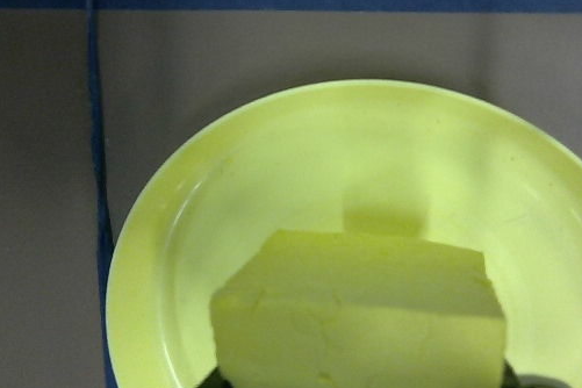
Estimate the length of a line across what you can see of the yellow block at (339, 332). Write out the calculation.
Real size ≈ 6.3 cm
Edge pixels: (214, 332), (504, 332)
Apparent size = 504 - 214 = 290 px
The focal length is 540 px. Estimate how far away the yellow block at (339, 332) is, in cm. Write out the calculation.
Depth = focal length × real size / apparent size = 540 × 6.3 / 290 = 11.7 cm
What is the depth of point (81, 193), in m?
0.212
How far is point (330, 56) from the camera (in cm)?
18.4
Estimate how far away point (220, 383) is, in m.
0.121
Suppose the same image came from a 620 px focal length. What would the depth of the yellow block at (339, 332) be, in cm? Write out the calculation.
Depth = focal length × real size / apparent size = 620 × 6.3 / 290 = 13.5 cm
